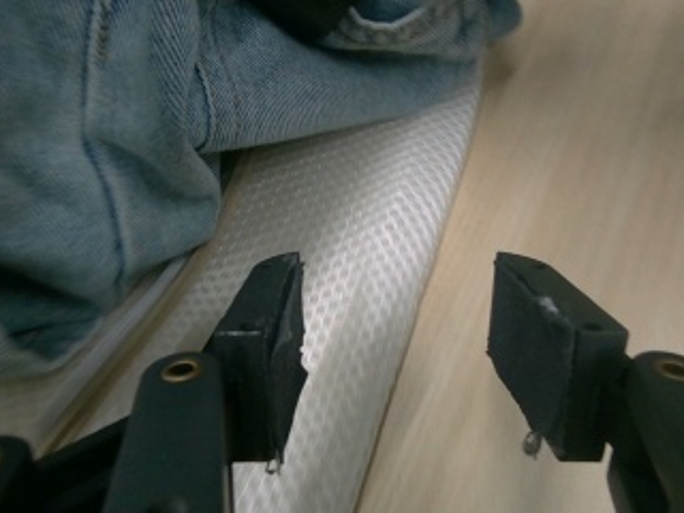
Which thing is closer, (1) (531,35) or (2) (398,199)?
(2) (398,199)

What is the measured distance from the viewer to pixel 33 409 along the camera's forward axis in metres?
0.110

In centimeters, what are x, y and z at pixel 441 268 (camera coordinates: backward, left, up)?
(-14.6, -3.2, -0.4)

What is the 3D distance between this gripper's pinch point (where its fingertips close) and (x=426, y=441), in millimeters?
44

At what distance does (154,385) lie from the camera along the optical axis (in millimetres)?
64

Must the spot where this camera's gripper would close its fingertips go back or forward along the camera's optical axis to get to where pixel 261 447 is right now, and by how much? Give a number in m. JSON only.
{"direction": "back", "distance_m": 0.039}

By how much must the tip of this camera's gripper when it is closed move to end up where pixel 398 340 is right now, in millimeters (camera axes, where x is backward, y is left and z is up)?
(-23, -2, -17)

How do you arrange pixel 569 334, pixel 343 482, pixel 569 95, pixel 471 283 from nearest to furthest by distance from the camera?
pixel 569 334, pixel 343 482, pixel 471 283, pixel 569 95

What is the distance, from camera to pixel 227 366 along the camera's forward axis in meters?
0.072

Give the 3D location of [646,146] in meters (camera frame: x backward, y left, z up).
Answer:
(-0.162, -0.110, 0.040)

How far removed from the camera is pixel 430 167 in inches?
6.26

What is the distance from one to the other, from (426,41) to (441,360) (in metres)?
0.106

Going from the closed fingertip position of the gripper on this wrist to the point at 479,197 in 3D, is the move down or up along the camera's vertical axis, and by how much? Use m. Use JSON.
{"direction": "up", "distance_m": 0.028}

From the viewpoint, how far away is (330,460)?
0.122 m

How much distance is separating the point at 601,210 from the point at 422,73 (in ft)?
0.259

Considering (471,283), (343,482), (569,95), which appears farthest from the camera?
(569,95)

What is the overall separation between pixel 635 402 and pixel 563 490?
0.232 ft

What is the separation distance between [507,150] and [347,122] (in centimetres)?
5.8

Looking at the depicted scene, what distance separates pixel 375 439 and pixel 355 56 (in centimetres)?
12.1

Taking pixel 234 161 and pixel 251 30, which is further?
pixel 234 161

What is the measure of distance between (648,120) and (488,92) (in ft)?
0.195

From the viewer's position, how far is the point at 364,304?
5.48 inches

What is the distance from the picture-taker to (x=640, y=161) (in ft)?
0.522

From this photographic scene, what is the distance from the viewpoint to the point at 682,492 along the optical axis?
0.049 meters

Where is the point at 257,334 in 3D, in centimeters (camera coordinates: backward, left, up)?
(-7.1, 1.3, -1.2)

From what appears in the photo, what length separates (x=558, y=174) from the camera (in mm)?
157

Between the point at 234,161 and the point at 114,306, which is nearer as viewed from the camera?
the point at 114,306
